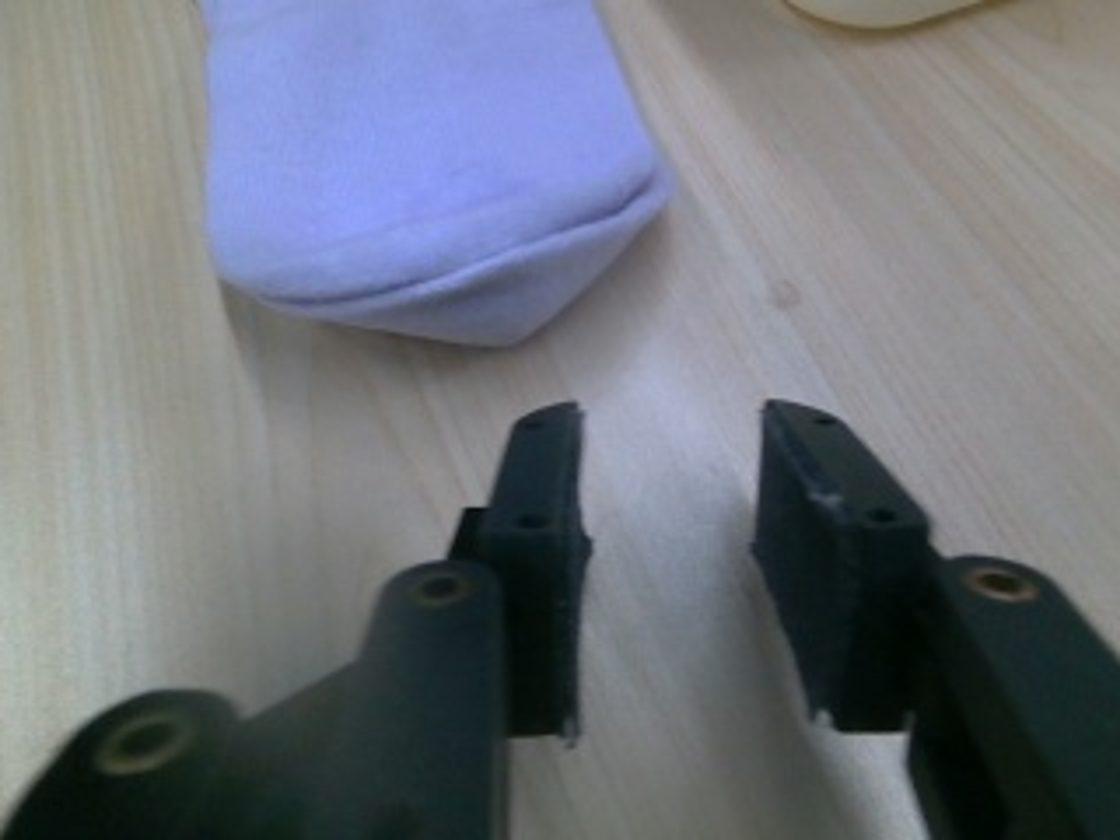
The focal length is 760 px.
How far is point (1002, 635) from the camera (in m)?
0.06
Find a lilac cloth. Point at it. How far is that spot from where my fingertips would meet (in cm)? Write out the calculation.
Where the fingertips would meet: pixel (664, 463), depth ≈ 11.2 cm
Lilac cloth: pixel (439, 176), depth ≈ 13.0 cm
Forward = object depth - fingertip depth = 13.0 - 11.2 = 1.8 cm
Right of the fingertips ≈ -3.7 cm
Down from the fingertips ≈ -4.8 cm
Distance = √(forward² + right² + down²) = √(1.8² + (-3.7)² + (-4.8)²) = 6.3 cm
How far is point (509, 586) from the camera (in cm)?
7.1
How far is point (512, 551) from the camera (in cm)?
7.1
